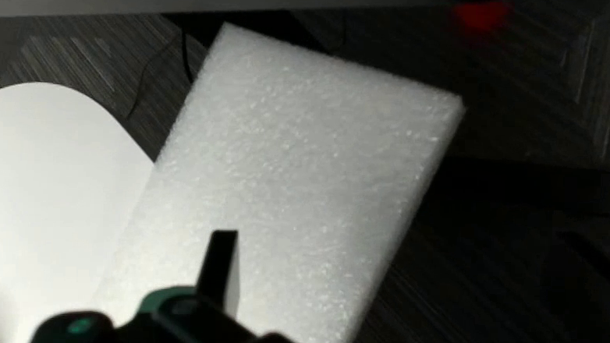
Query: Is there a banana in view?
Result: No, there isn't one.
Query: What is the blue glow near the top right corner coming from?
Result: The blurry glow near the top right is red, not blue, and its source isn't clear.
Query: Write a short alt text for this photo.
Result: A thick white foam block and a smooth white rounded shape against a dark, textured background, with part of a black gripper in front.
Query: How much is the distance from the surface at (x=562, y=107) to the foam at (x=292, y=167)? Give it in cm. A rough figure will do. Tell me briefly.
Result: Around 85 cm, point to point.
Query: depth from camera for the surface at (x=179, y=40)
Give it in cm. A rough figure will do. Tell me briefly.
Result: 146 cm or so.
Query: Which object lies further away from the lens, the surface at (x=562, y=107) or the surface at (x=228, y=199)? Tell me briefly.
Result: The surface at (x=562, y=107), I'd say.
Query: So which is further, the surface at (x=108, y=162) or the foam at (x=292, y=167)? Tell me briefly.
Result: The surface at (x=108, y=162) is deeper.
